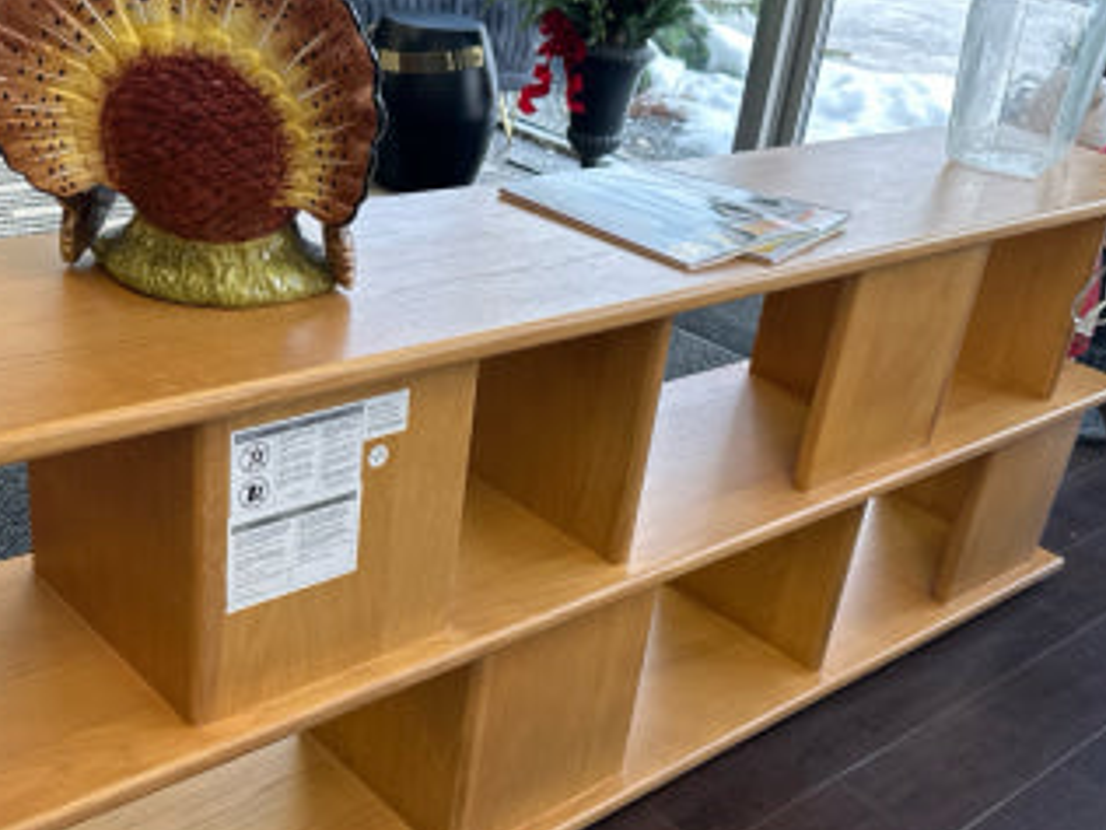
How far from the turkey figurine seen at <183, 99> is the brochure on shelf seen at <680, 215>?
a: 0.64 metres
b: 1.32 metres
Answer: a
From the image, estimate how long the brochure on shelf seen at <680, 215> really is.
a: 0.36 metres
b: 1.20 metres
c: 0.80 metres
d: 0.54 metres
Answer: a
Depth estimate for the turkey figurine seen at <183, 99>, please.
a: 2.88 metres
b: 1.59 metres
Answer: b
